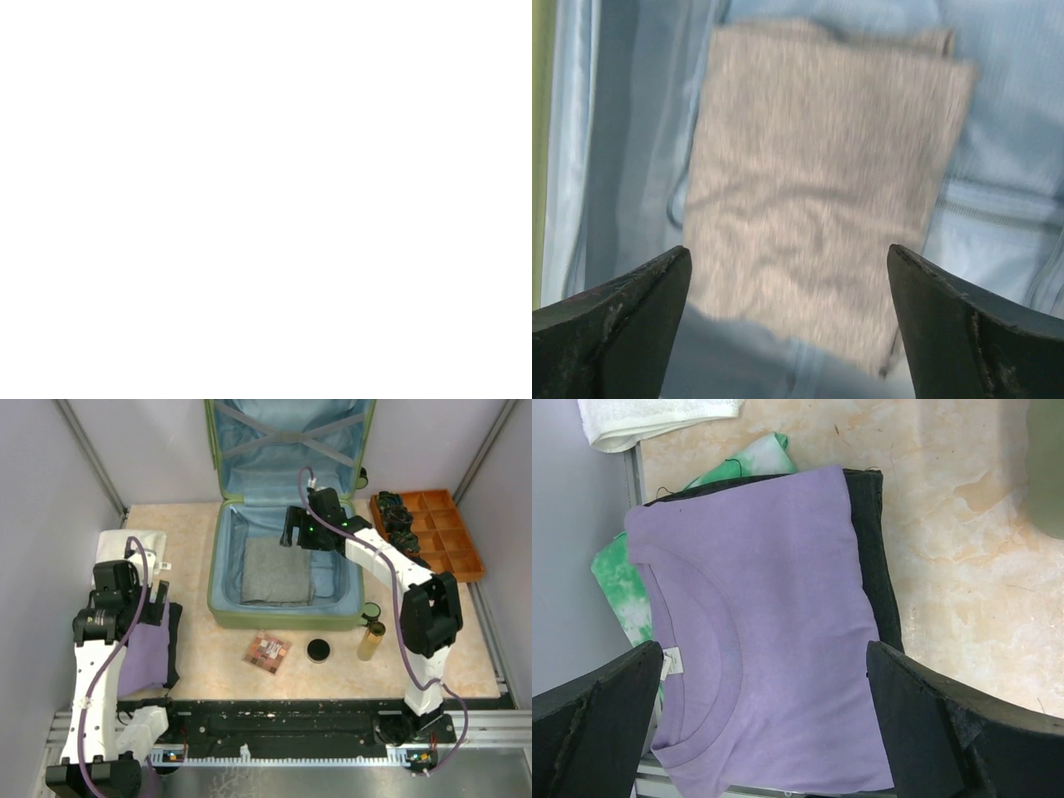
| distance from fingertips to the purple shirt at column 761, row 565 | 145 millimetres. |
